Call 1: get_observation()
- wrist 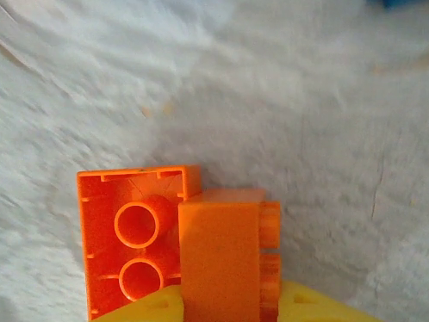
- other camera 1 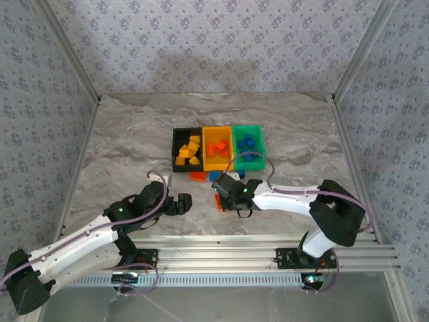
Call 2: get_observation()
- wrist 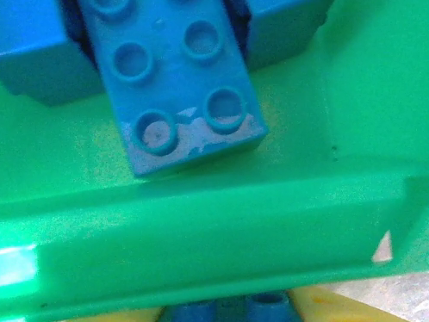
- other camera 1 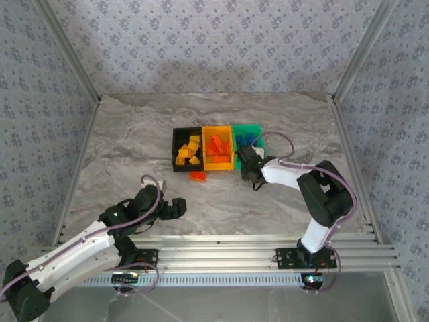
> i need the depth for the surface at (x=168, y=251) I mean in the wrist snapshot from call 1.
About 4.1 inches
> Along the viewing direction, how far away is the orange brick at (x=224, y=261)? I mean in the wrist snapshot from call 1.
About 3.0 inches
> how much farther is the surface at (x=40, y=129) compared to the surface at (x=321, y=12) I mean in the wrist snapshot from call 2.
About 0.9 inches
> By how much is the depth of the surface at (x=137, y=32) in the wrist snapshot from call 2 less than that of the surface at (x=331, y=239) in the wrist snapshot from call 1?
1.2 inches
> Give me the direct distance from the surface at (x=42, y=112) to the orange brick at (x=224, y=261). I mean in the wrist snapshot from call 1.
About 3.6 inches
